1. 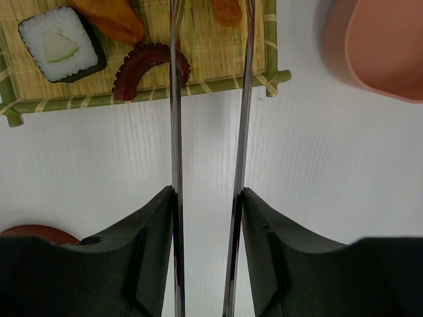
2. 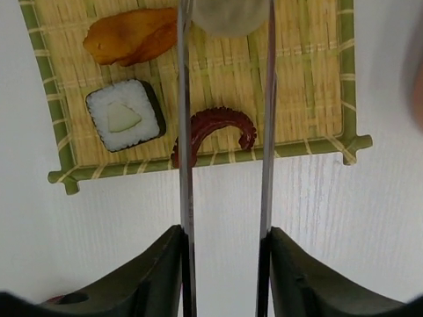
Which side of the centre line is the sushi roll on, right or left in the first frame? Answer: left
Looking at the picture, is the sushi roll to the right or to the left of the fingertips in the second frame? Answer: left
